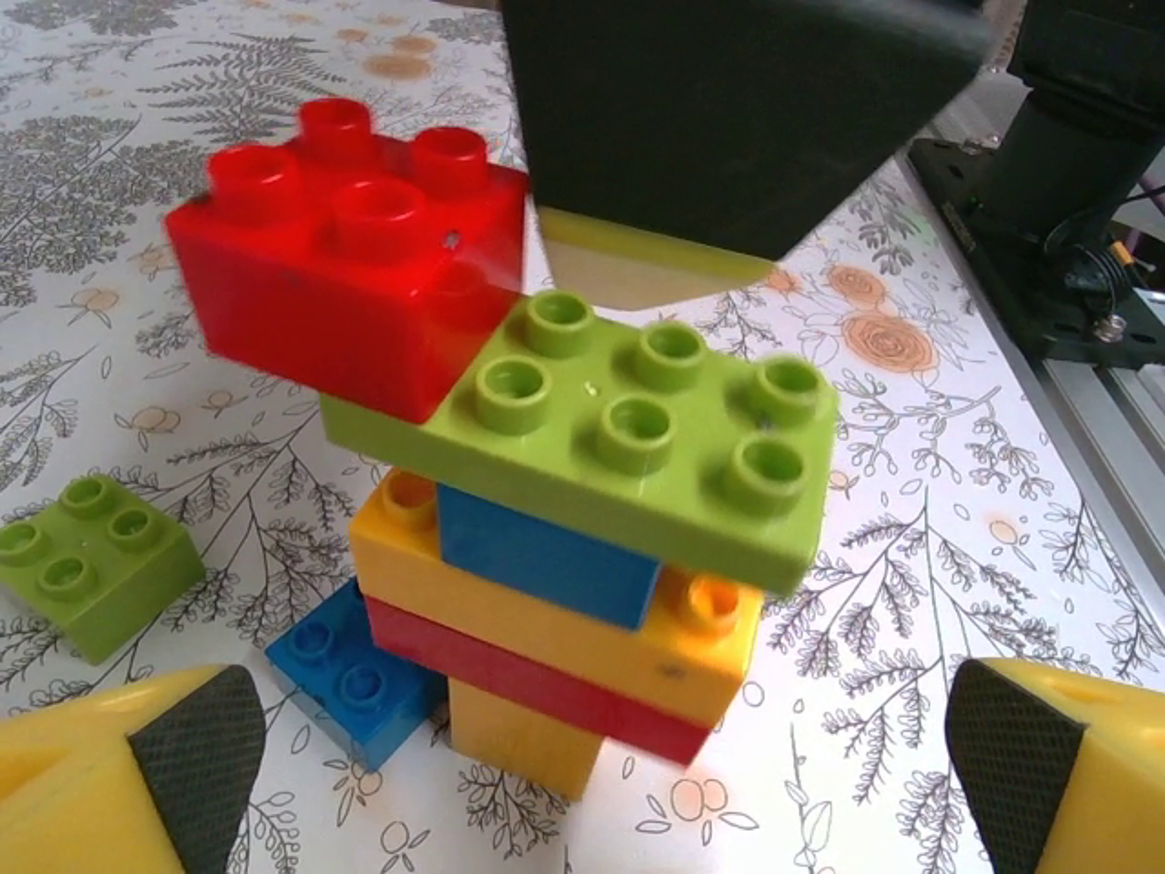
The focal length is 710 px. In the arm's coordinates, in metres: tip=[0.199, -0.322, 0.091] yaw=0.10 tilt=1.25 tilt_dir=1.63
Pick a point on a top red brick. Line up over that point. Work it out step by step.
Top red brick: pixel (348, 264)
Spot straight below the gripper: (563, 863)
Gap right in the image ≈ -0.032 m
Gap up in the image ≈ 0.023 m
Image right, in the arm's axes = (cos(yaw), sin(yaw)) = (cos(0.10), sin(0.10)) = (0.995, 0.100)
Image up, in the arm's axes = (-sin(yaw), cos(yaw)) = (-0.100, 0.995)
Move = gap right × image right + gap up × image up = -0.032 × (0.995, 0.100) + 0.023 × (-0.100, 0.995) = (-0.034, 0.020) m
New position = tip + move = (0.199, -0.322) + (-0.034, 0.020) = (0.165, -0.302) m
Distance to move = √((-0.034)² + 0.020²) = 0.039 m
Lined up before moving (within 0.02 m)? 0.039 ≥ 0.02, so no
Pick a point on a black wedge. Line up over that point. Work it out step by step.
Black wedge: pixel (729, 110)
Spot straight below the gripper: (563, 863)
Gap right in the image ≈ 0.009 m
Gap up in the image ≈ 0.043 m
Image right, in the arm's axes = (cos(yaw), sin(yaw)) = (cos(0.10), sin(0.10)) = (0.995, 0.100)
Image up, in the arm's axes = (-sin(yaw), cos(yaw)) = (-0.100, 0.995)
Move = gap right × image right + gap up × image up = 0.009 × (0.995, 0.100) + 0.043 × (-0.100, 0.995) = (0.005, 0.044) m
New position = tip + move = (0.199, -0.322) + (0.005, 0.044) = (0.204, -0.278) m
Distance to move = √(0.005² + 0.044²) = 0.044 m
Lined up before moving (within 0.02 m)? 0.044 ≥ 0.02, so no
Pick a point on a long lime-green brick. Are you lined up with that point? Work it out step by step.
Long lime-green brick: pixel (638, 428)
Spot straight below the gripper: (563, 863)
Gap right in the image ≈ 0.001 m
Gap up in the image ≈ 0.018 m
Image right, in the arm's axes = (cos(yaw), sin(yaw)) = (cos(0.10), sin(0.10)) = (0.995, 0.100)
Image up, in the arm's axes = (-sin(yaw), cos(yaw)) = (-0.100, 0.995)
Move = gap right × image right + gap up × image up = 0.001 × (0.995, 0.100) + 0.018 × (-0.100, 0.995) = (-0.001, 0.018) m
New position = tip + move = (0.199, -0.322) + (-0.001, 0.018) = (0.198, -0.304) m
Distance to move = √((-0.001)² + 0.018²) = 0.018 m
Lined up (within 0.02 m)? 0.018 < 0.02, so yes
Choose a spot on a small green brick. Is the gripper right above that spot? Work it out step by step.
Small green brick: pixel (91, 556)
Spot straight below the gripper: (563, 863)
Gap right in the image ≈ -0.111 m
Gap up in the image ≈ 0.053 m
Image right, in the arm's axes = (cos(yaw), sin(yaw)) = (cos(0.10), sin(0.10)) = (0.995, 0.100)
Image up, in the arm's axes = (-sin(yaw), cos(yaw)) = (-0.100, 0.995)
Move = gap right × image right + gap up × image up = -0.111 × (0.995, 0.100) + 0.053 × (-0.100, 0.995) = (-0.116, 0.042) m
New position = tip + move = (0.199, -0.322) + (-0.116, 0.042) = (0.083, -0.280) m
Distance to move = √((-0.116)² + 0.042²) = 0.123 m
Lined up (within 0.02 m)? 0.123 ≥ 0.02, so no
